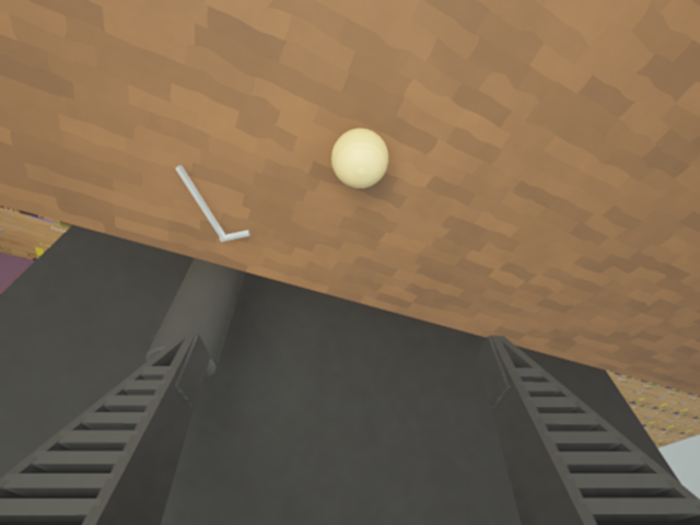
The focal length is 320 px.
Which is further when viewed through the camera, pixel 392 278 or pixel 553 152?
pixel 392 278

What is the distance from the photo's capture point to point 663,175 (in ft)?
0.927

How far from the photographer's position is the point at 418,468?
0.626m

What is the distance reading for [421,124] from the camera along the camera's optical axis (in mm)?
247

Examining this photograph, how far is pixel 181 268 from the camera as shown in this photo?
717mm

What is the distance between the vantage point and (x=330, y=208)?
29.6 cm

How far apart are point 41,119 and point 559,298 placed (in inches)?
20.93

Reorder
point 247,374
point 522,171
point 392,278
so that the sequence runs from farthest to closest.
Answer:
point 247,374 → point 392,278 → point 522,171

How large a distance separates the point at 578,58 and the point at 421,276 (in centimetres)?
22.3

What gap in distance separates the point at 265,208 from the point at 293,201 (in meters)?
0.028

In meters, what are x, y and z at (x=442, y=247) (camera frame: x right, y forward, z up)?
(0.096, 0.332, 0.015)

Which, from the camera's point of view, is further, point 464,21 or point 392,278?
point 392,278

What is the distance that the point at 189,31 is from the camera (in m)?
0.204

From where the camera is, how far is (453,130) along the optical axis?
25.1 cm

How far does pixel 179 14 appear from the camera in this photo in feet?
0.649

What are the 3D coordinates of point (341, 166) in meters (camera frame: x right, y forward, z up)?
(-0.006, 0.228, 0.068)

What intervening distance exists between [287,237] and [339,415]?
0.458m
